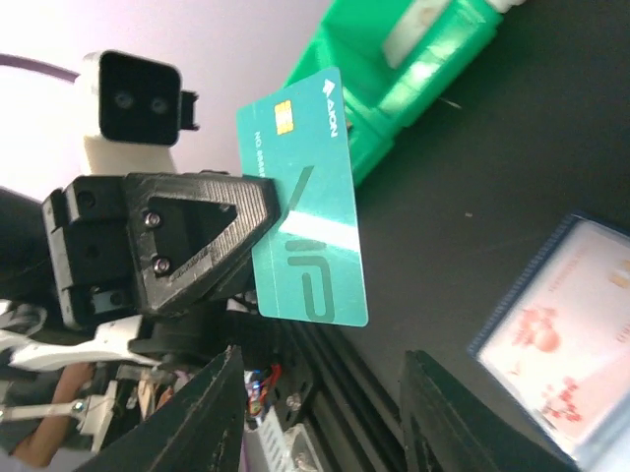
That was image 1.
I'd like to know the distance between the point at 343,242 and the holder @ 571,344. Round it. 0.14 meters
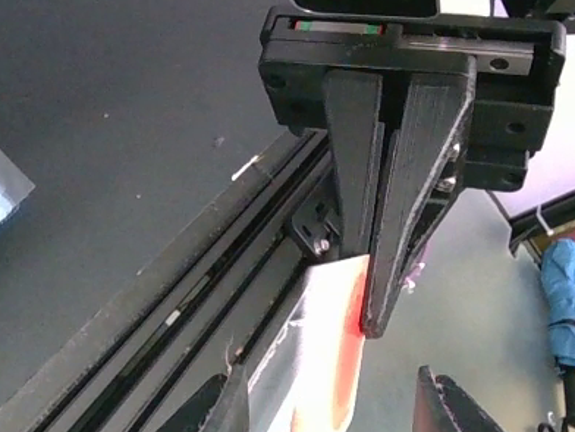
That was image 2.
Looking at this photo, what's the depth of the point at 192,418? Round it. 0.08 meters
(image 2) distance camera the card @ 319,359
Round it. 0.14 meters
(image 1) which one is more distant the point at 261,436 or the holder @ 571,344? the point at 261,436
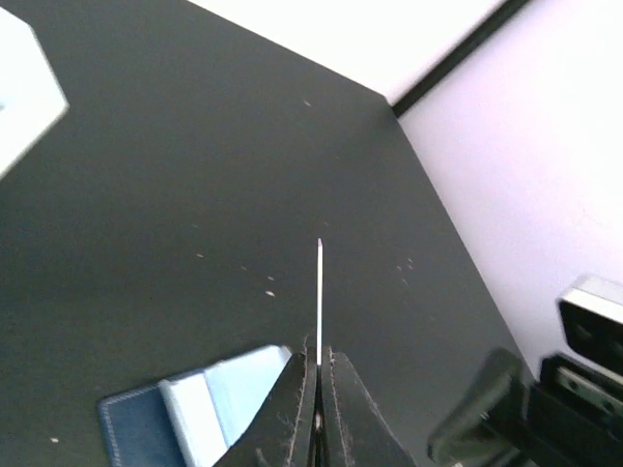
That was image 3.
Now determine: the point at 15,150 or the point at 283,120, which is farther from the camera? the point at 283,120
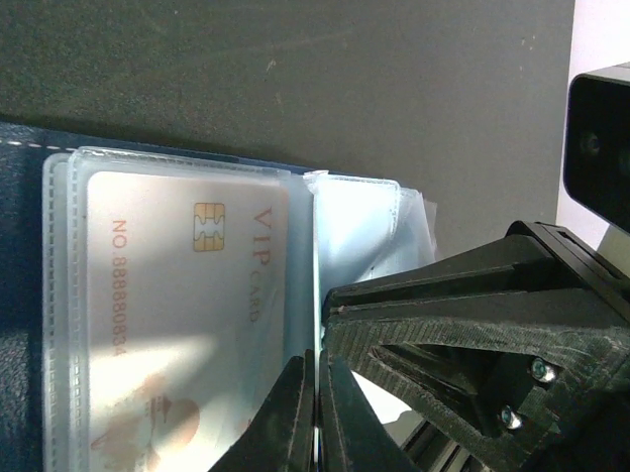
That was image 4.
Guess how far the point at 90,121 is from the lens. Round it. 0.08 meters
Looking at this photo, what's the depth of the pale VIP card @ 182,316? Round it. 0.09 meters
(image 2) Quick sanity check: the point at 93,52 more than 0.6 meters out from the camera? nope
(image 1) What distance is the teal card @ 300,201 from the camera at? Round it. 0.13 meters
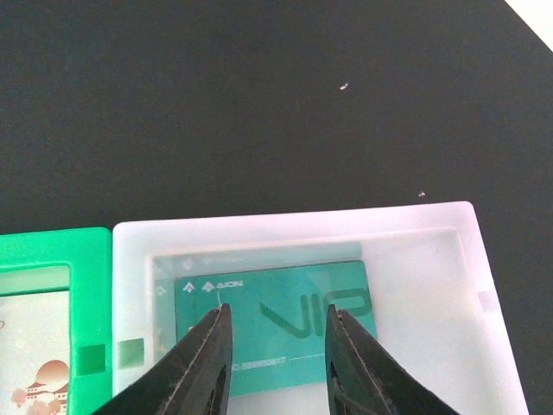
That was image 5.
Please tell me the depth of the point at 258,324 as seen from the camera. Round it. 0.16 meters
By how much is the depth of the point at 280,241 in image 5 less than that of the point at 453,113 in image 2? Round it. 0.06 meters
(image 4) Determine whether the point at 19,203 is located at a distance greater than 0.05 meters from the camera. yep
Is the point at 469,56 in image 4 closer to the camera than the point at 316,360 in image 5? nope
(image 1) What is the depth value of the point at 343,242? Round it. 0.12 meters
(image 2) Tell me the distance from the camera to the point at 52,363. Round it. 0.31 meters
